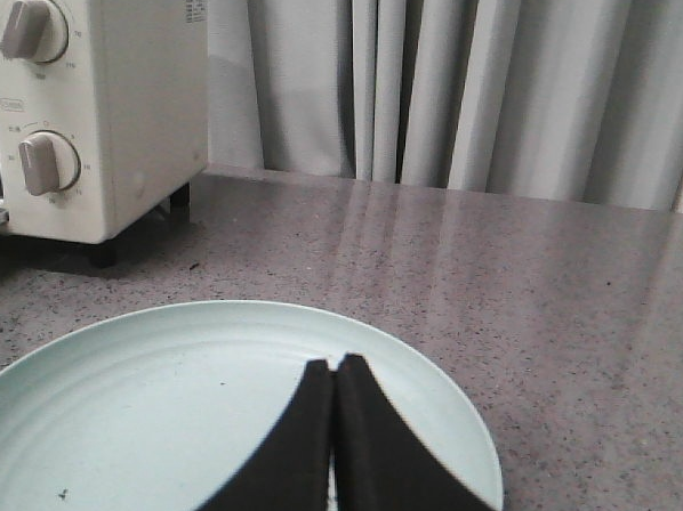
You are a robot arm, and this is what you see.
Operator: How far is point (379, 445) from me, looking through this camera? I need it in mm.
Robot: 80 mm
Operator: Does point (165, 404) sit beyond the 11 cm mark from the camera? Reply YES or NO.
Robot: YES
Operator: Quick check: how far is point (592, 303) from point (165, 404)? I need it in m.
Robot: 0.300 m
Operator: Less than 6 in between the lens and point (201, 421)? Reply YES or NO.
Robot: NO
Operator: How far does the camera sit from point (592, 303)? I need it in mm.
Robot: 403 mm
